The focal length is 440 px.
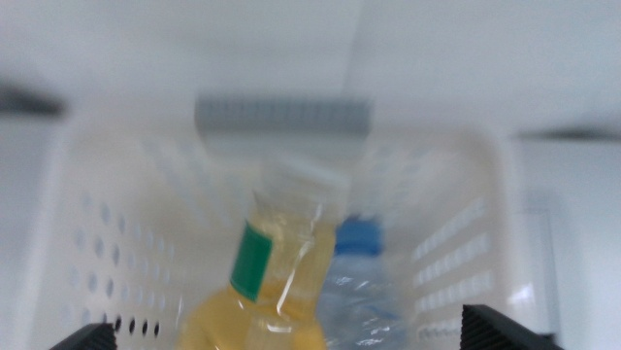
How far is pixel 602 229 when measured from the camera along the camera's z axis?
28.5cm

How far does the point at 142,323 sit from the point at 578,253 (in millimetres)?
273

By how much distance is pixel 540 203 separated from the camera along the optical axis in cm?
29.0

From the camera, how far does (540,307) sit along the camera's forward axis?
0.274 metres

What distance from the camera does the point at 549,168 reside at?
0.295 m

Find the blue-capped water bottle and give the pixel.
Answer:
(361, 241)

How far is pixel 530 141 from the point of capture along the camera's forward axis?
0.300m

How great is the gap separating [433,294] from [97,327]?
213mm

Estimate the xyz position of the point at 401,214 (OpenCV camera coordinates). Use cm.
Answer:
(5.5, 2.2, 27.9)

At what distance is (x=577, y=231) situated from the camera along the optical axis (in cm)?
28.5

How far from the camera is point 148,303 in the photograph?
0.267m

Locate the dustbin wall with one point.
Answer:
(97, 224)

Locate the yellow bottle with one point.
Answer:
[281,262]

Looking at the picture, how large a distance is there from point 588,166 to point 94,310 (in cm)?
31.1

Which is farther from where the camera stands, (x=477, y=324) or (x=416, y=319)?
(x=416, y=319)

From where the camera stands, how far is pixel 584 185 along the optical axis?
0.960 ft

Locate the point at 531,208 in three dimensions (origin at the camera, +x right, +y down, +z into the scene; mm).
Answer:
(141, 19, 289)

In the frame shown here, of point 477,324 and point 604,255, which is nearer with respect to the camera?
point 477,324

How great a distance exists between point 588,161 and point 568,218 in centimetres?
4.3
